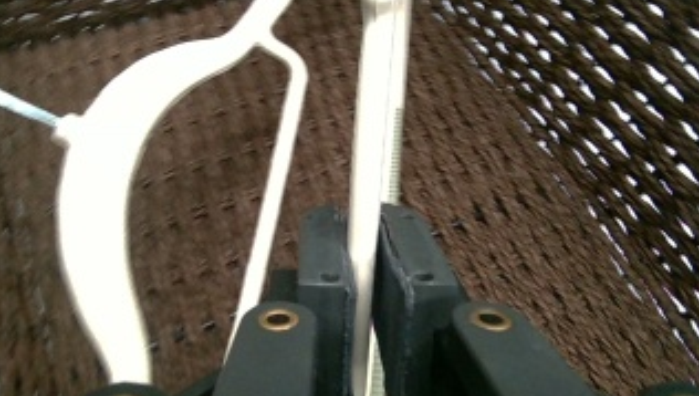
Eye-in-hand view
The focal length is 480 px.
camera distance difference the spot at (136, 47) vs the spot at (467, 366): 18.8cm.
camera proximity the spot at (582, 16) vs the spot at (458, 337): The spot at (458, 337).
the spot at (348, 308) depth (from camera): 7.8cm.
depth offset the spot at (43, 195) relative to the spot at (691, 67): 2.8cm.
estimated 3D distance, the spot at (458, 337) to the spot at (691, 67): 16.5cm.
